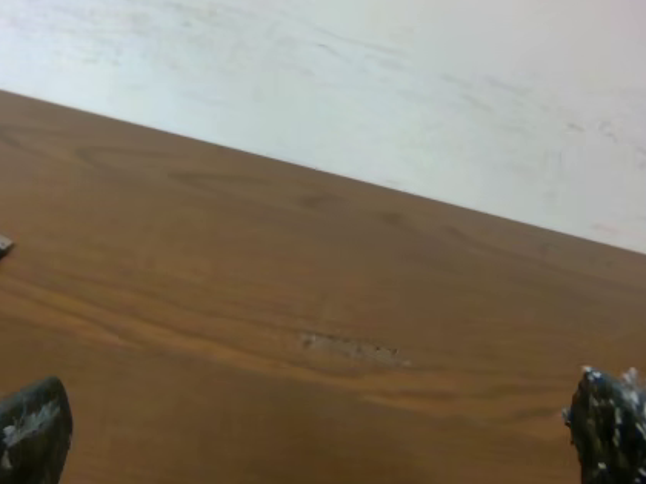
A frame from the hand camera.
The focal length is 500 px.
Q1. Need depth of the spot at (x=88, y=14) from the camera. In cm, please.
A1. 52.3 cm

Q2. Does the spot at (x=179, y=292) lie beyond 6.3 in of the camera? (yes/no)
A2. yes

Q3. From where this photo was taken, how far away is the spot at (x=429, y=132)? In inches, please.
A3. 22.4 in

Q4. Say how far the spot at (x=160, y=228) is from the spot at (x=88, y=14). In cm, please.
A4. 27.5 cm

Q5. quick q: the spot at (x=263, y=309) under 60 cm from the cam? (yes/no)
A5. yes

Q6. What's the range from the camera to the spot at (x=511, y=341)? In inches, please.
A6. 16.0 in

